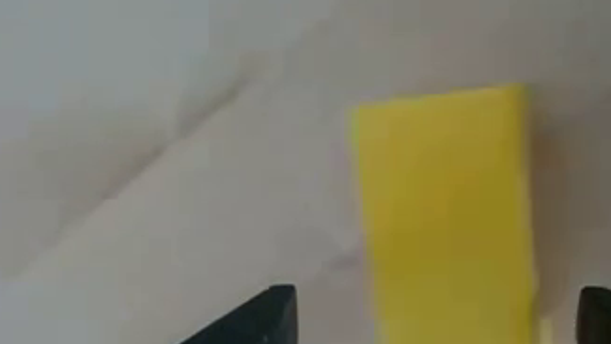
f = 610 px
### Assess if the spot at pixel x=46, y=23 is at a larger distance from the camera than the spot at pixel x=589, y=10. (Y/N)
Y.

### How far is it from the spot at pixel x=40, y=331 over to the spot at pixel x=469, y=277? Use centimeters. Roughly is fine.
16 cm.

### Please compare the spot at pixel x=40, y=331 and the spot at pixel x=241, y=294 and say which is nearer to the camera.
The spot at pixel x=241, y=294.

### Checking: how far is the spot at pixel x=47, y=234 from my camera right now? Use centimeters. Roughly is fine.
20 cm.

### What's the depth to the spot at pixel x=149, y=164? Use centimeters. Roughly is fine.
18 cm.

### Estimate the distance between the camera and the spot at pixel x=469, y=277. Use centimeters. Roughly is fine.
11 cm.

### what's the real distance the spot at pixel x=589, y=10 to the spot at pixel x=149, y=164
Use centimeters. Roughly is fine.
12 cm.

